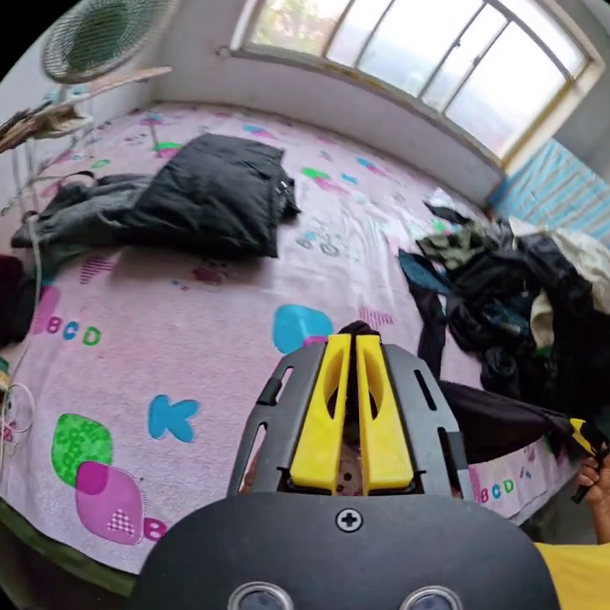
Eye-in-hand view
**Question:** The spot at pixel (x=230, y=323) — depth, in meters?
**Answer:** 0.522 meters

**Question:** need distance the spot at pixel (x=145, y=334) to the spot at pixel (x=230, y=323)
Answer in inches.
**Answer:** 7.5 inches

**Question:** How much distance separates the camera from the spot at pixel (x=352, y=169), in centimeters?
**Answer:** 130.6 centimeters

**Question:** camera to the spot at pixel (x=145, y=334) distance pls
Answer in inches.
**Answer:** 17.8 inches

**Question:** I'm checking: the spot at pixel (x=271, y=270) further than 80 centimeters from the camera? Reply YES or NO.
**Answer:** NO

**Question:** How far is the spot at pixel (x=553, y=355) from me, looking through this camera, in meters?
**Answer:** 0.570 meters

